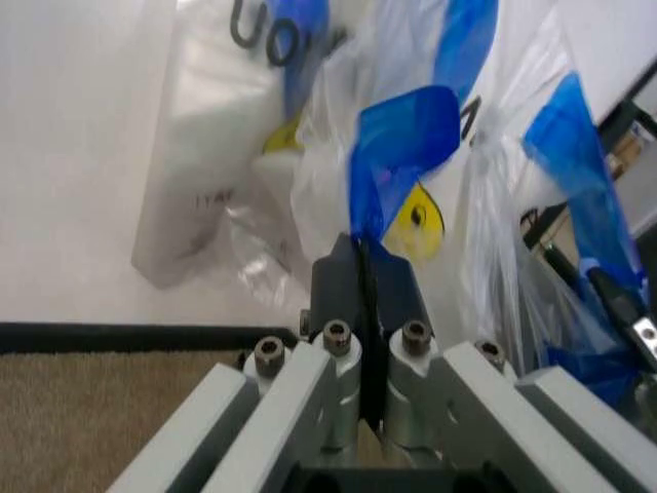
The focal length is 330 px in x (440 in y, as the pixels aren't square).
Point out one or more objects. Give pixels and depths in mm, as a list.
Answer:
- bag (395, 139): 131 mm

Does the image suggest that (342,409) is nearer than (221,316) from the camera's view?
Yes

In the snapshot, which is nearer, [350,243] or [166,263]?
[350,243]

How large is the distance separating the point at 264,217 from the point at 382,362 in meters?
0.322

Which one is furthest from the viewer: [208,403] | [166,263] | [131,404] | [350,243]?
[131,404]

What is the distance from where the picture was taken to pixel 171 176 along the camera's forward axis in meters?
0.282

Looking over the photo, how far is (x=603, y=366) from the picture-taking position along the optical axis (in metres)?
0.251

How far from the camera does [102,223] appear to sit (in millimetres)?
366

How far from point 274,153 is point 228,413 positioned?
0.294 m

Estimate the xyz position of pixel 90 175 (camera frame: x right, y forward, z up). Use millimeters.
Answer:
(-238, 331, 56)

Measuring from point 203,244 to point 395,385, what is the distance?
31.4cm

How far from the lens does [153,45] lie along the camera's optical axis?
28.4cm

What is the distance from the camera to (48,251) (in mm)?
365

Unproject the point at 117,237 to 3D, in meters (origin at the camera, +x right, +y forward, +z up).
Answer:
(-0.243, 0.383, 0.010)

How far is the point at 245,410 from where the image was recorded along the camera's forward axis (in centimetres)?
7.4

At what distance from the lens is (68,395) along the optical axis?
0.457 m

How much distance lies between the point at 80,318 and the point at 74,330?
20 millimetres

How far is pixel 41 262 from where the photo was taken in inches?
14.55
